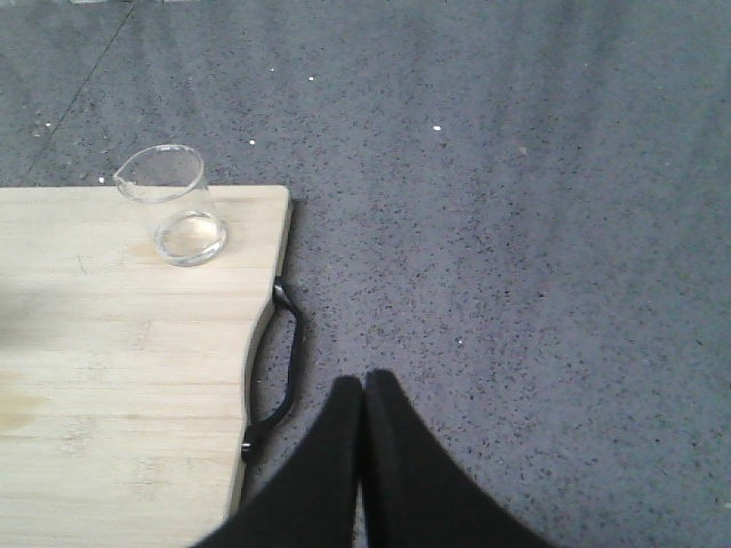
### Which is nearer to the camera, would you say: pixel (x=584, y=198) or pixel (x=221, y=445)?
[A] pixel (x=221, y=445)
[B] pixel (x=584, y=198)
[A] pixel (x=221, y=445)

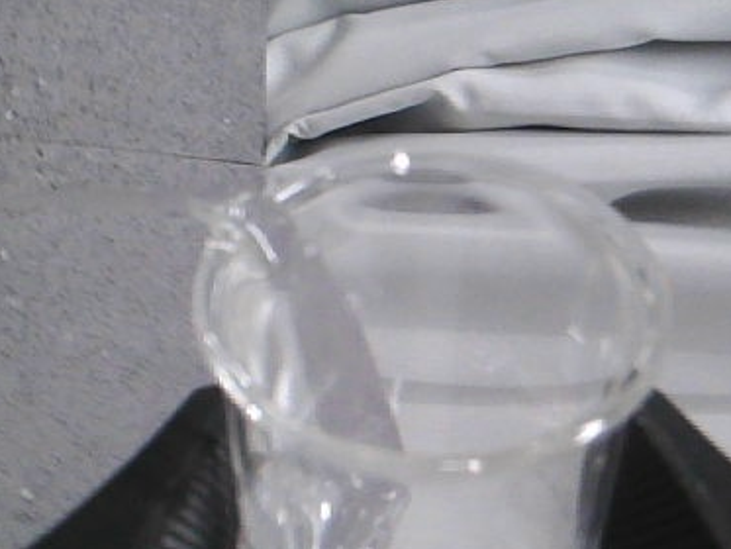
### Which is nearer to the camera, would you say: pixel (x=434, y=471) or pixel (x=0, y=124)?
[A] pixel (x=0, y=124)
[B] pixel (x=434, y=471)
[B] pixel (x=434, y=471)

